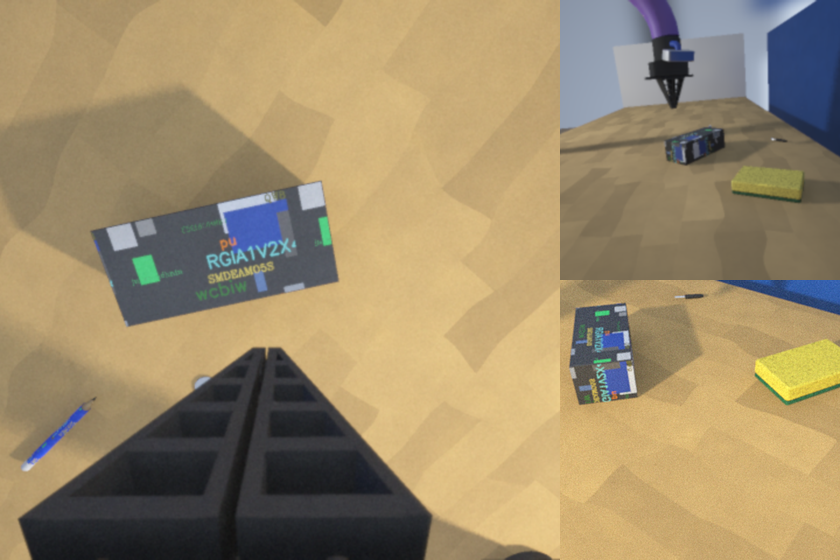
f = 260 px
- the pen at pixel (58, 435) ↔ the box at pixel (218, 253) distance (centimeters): 26
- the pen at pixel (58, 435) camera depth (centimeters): 27
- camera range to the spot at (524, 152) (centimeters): 22
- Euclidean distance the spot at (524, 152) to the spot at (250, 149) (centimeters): 23
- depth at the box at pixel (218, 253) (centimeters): 18
